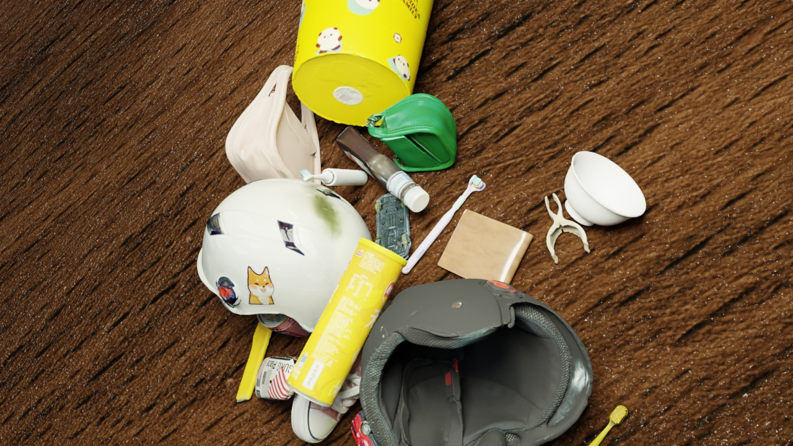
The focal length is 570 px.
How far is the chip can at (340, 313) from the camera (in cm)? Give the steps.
Edge pixels: (385, 247), (307, 398)
Physical size parallel to the image plane ≈ 22.2 cm
Apparent size = √((385 − 307)² + (398 − 247)²) = 170 px
Distance from the camera = focal length × physical size / apparent size = 570 × 22.2 / 170 = 74.4 cm
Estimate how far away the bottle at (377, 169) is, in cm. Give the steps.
Edge pixels: (340, 133), (426, 206)
Physical size parallel to the image plane ≈ 18.0 cm
Apparent size = √((426 − 340)² + (206 − 133)²) = 113 px
Distance from the camera = focal length × physical size / apparent size = 570 × 18.0 / 113 = 90.8 cm
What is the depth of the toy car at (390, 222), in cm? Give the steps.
Edge pixels: (386, 193), (407, 259)
Physical size parallel to the image plane ≈ 11.1 cm
Apparent size = √((407 − 386)² + (259 − 193)²) = 69 px
Distance from the camera = focal length × physical size / apparent size = 570 × 11.1 / 69 = 91.7 cm
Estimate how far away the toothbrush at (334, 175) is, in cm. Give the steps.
Edge pixels: (301, 177), (368, 177)
Physical size parallel to the image plane ≈ 10.1 cm
Apparent size = 368 − 301 = 67 px
Distance from the camera = focal length × physical size / apparent size = 570 × 10.1 / 67 = 85.9 cm
